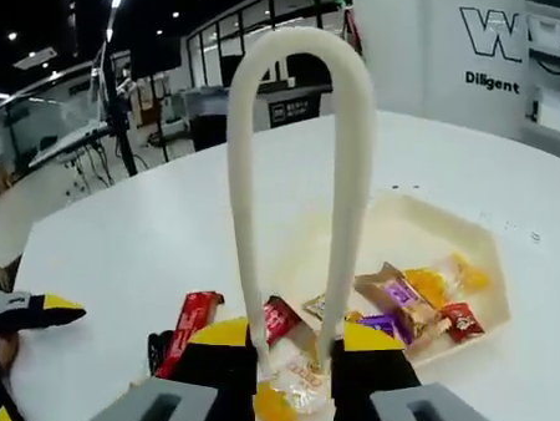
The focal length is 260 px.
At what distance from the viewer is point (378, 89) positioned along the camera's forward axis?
7.166 feet

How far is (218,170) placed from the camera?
1.720 feet

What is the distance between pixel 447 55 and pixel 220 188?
2.466m

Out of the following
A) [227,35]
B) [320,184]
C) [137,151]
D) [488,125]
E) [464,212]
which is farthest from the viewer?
[227,35]

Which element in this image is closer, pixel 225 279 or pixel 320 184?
pixel 225 279

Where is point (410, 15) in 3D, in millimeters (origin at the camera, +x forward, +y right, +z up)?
(1602, 1112, 1689)

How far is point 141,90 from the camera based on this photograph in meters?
3.779

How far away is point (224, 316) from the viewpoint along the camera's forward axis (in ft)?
0.700

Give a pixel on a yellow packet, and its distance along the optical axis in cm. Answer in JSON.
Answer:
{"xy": [278, 412], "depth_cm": 12.5}

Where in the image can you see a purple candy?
(381, 325)

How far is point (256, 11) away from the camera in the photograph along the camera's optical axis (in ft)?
11.442

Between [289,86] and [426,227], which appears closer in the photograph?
[426,227]

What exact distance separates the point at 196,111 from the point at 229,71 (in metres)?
1.811

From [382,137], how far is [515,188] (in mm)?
367

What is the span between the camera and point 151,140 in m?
3.836

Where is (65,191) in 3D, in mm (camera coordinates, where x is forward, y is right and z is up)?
(2701, -2945, 236)

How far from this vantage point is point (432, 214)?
0.858ft

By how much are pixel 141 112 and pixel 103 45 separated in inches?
165.69

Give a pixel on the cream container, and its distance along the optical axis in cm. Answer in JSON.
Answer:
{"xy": [437, 213], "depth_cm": 25.7}

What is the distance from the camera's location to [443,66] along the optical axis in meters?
1.805

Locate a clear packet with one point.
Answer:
(306, 380)
